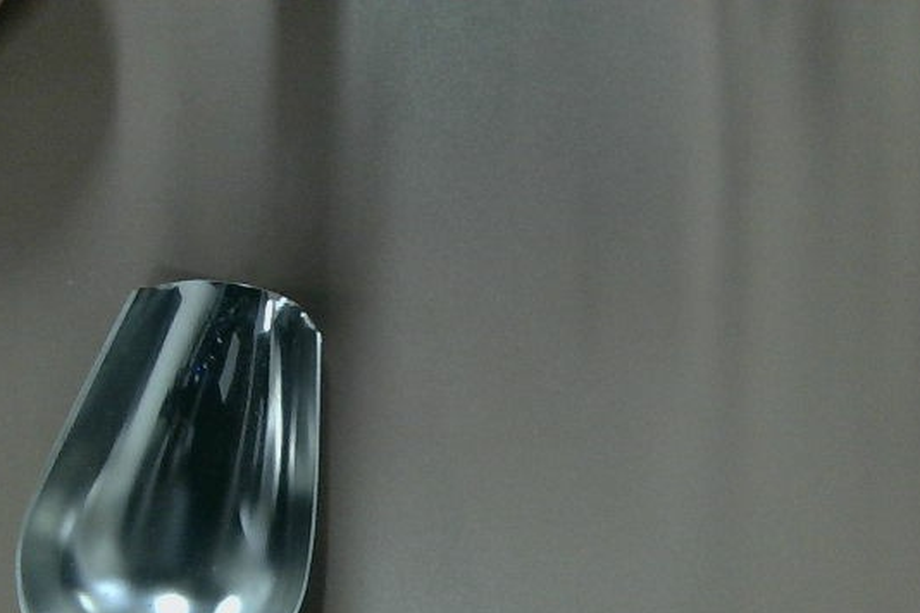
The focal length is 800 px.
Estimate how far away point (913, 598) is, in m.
0.299
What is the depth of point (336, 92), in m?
0.296
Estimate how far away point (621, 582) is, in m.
0.301
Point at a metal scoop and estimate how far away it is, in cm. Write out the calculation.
Pixel: (169, 550)
Edges: (23, 531), (309, 579)
Apparent size = √((309 - 23)² + (579 - 531)²) = 290 px
Actual size ≈ 9.8 cm
Distance = focal length × actual size / apparent size = 800 × 9.8 / 290 = 27.0 cm
